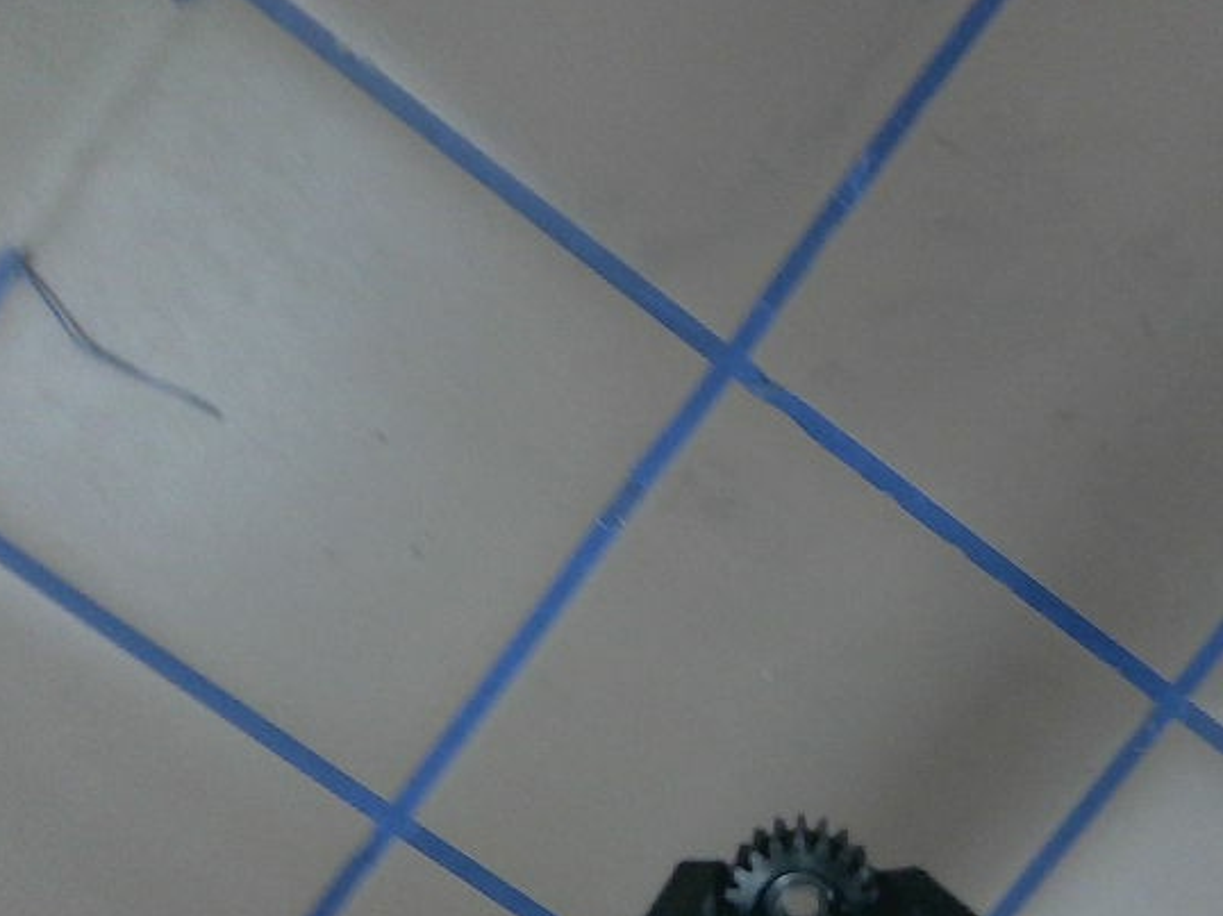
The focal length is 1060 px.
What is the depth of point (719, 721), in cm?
45.1
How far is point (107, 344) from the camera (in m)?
0.419
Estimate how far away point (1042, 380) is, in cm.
43.7
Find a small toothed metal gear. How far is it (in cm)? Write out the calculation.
Position in the image: (799, 898)
Endpoints: (725, 895), (865, 912)
Apparent size = √((865 − 725)² + (912 − 895)²) = 141 px
True size ≈ 1.9 cm
Depth = focal length × true size ÷ apparent size = 1060 × 1.9 ÷ 141 = 14.3 cm
